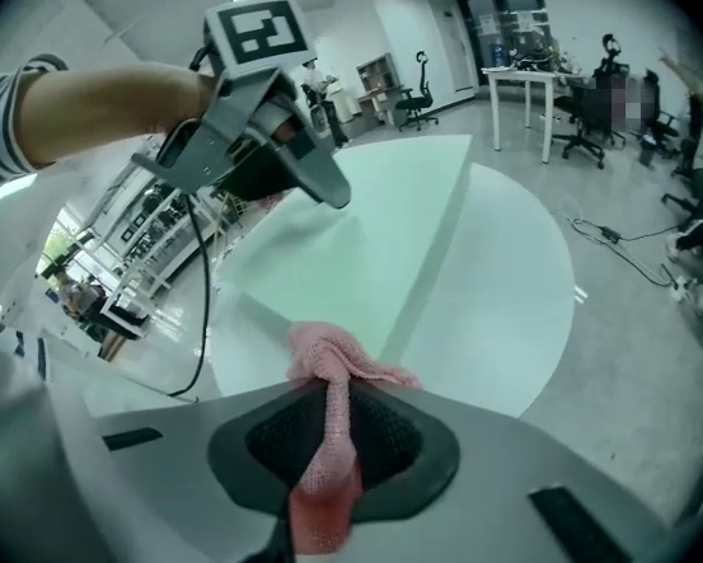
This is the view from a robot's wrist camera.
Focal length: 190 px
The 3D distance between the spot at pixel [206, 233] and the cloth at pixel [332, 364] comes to 11.8 feet.
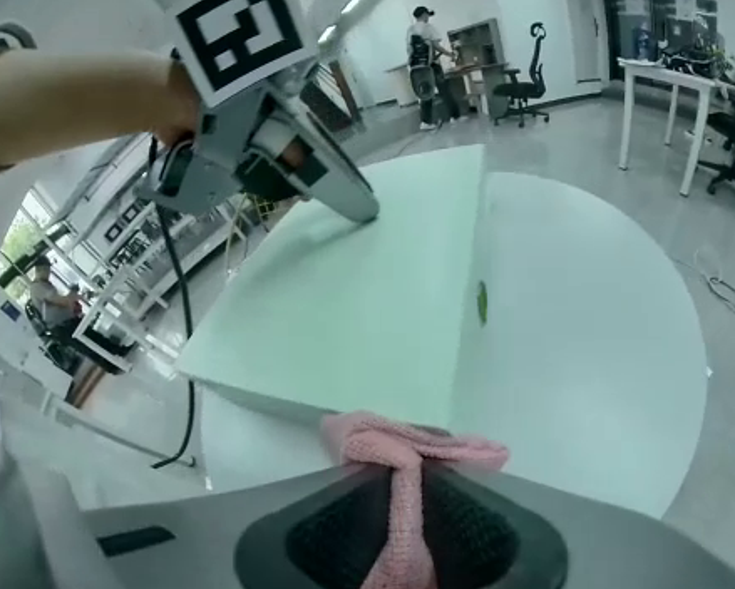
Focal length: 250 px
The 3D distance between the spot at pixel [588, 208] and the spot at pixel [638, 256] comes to 0.3 feet.
